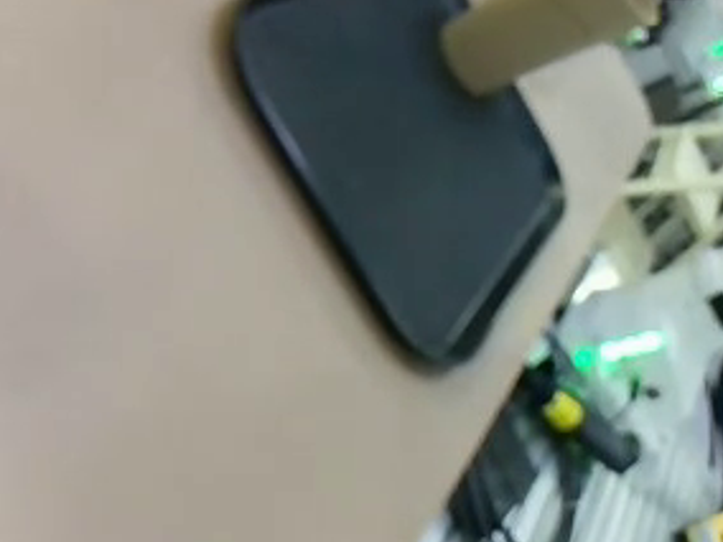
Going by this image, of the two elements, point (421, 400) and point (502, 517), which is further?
point (502, 517)

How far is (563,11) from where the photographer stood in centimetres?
66.5

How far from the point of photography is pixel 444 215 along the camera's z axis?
64.4cm

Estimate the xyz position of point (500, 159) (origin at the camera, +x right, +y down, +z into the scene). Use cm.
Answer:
(11.2, -9.1, 74.8)

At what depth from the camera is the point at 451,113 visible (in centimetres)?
70.6

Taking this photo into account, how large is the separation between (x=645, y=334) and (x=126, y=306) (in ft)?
2.538

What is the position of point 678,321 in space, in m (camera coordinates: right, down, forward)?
(0.361, 0.059, 1.024)

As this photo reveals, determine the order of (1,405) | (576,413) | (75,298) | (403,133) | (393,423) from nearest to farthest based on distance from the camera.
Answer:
(1,405) → (75,298) → (393,423) → (403,133) → (576,413)

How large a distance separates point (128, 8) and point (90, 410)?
0.714 feet

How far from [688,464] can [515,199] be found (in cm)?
66.4

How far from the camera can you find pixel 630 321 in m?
1.067

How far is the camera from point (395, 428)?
0.520 m

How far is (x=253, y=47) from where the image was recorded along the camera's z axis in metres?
0.539

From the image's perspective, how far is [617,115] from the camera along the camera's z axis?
102.7 cm

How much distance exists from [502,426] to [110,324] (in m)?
0.545

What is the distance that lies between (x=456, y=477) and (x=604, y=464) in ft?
1.610

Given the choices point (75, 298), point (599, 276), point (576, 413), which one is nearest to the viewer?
point (75, 298)

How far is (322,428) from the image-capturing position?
47.3 centimetres

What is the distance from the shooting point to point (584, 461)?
0.989 m

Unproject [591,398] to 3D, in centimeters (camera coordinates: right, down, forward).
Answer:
(25.0, 14.1, 99.4)

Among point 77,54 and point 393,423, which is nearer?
point 77,54

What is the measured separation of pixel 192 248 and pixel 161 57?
107 mm

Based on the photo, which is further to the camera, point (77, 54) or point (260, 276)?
point (260, 276)
